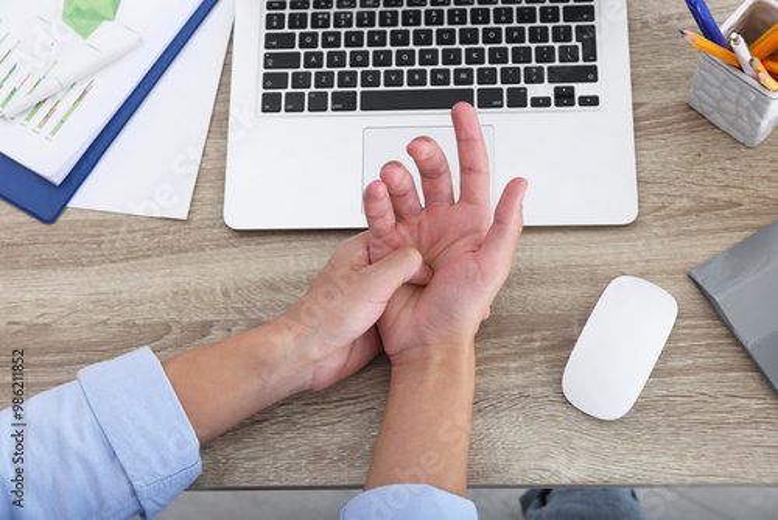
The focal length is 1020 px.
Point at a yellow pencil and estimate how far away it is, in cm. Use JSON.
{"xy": [710, 49], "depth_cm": 74.3}
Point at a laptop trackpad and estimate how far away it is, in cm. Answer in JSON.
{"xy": [402, 137], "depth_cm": 83.0}
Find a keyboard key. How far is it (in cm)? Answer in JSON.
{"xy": [414, 98], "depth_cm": 83.2}
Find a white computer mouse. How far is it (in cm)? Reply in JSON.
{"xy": [618, 347], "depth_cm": 76.3}
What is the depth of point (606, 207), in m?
0.808
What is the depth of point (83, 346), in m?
0.821
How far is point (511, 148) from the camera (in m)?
0.822
